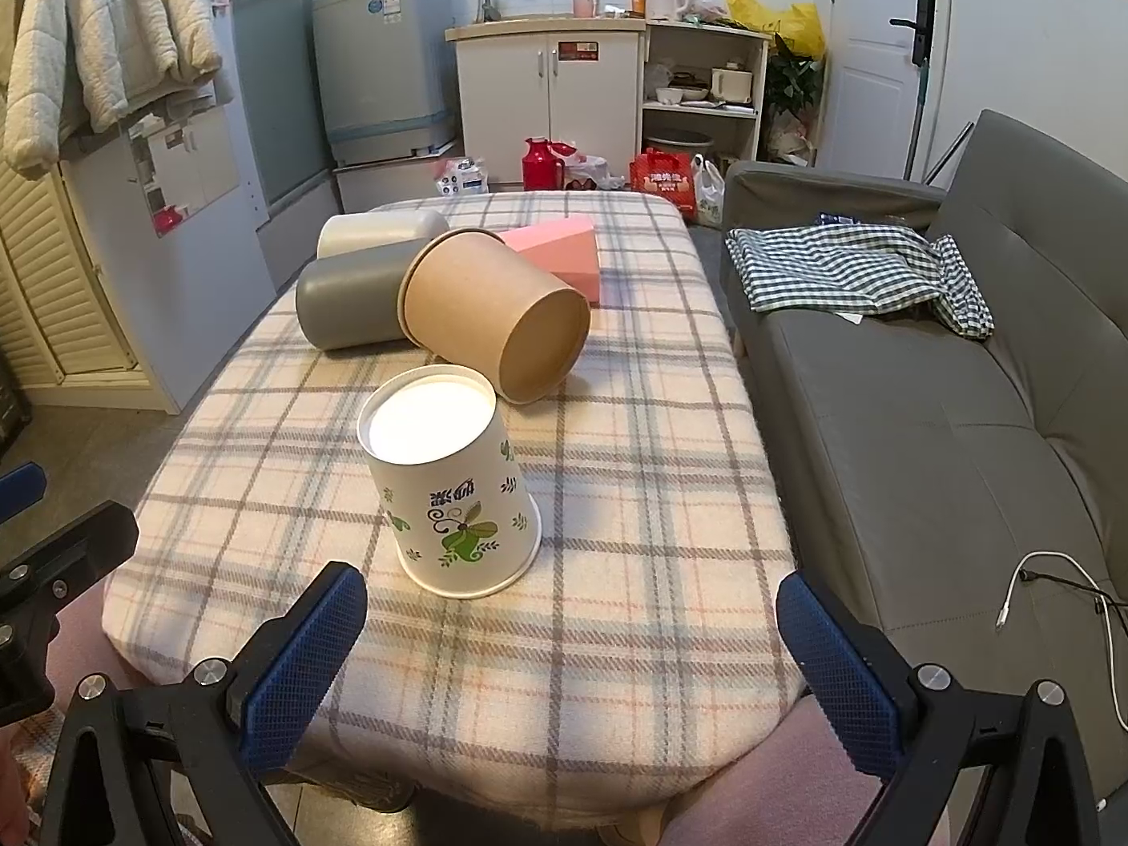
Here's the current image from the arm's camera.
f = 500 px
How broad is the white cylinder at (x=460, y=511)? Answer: Approximately 5.5 cm.
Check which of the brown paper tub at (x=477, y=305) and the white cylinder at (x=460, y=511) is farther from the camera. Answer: The brown paper tub.
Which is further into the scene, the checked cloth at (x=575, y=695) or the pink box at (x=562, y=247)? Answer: The pink box.
